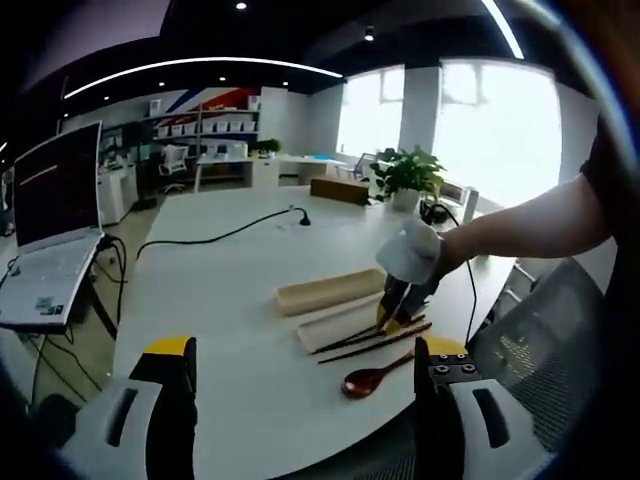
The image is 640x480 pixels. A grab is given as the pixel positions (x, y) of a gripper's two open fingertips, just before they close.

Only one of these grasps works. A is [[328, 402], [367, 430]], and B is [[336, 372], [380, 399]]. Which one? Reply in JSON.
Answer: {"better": "B", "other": "misses"}

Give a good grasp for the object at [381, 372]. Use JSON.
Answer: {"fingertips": [[337, 366], [386, 399]]}

